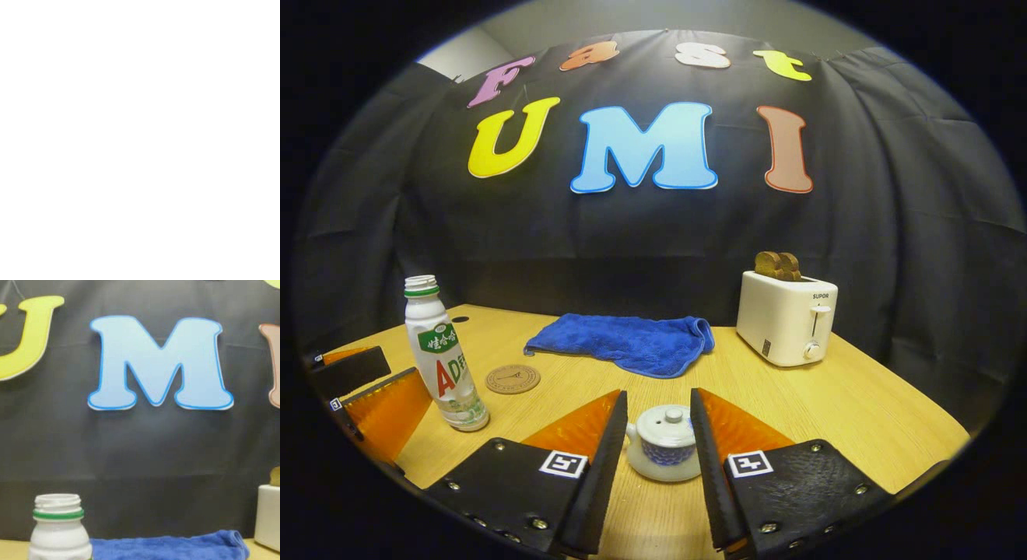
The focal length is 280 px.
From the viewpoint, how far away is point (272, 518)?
22.30 inches

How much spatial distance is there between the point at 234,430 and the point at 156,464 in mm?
237

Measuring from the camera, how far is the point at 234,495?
67.4cm

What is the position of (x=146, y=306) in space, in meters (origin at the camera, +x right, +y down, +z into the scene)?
(0.025, -0.391, 0.772)

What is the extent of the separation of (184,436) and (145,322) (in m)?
0.382

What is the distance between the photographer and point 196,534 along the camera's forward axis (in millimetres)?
640

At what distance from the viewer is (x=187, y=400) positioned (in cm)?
70.9

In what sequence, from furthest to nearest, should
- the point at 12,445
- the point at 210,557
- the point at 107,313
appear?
the point at 107,313
the point at 12,445
the point at 210,557

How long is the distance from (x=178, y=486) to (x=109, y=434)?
8.79 inches

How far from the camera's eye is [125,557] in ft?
1.481

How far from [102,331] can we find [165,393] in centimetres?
26.1

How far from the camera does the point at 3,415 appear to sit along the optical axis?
0.653 meters

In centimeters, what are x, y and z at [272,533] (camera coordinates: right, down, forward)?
(32.3, 28.8, 55.3)

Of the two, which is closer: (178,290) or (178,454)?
(178,454)

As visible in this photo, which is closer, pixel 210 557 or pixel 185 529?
pixel 210 557

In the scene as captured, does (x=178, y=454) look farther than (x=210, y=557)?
Yes

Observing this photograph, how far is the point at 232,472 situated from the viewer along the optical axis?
686mm

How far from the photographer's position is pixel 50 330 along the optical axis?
0.721 metres

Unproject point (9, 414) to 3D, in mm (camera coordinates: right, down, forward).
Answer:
(-329, -26, 656)

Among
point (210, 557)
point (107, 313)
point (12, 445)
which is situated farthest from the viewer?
point (107, 313)

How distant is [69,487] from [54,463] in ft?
0.254

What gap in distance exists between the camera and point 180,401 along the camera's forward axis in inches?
27.82

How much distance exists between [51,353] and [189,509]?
0.584 metres
